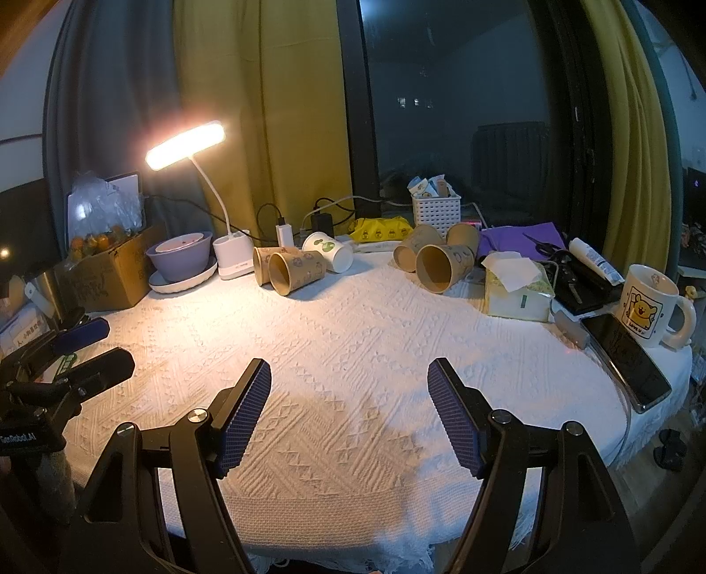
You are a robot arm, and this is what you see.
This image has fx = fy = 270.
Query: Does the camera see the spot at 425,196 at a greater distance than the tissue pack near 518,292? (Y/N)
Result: Y
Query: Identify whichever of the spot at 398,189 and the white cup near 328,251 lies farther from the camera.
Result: spot at 398,189
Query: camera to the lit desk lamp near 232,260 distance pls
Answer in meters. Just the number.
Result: 0.568
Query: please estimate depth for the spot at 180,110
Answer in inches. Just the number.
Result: 16.1
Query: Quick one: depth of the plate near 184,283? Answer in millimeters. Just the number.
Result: 482
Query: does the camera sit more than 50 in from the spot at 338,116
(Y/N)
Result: N
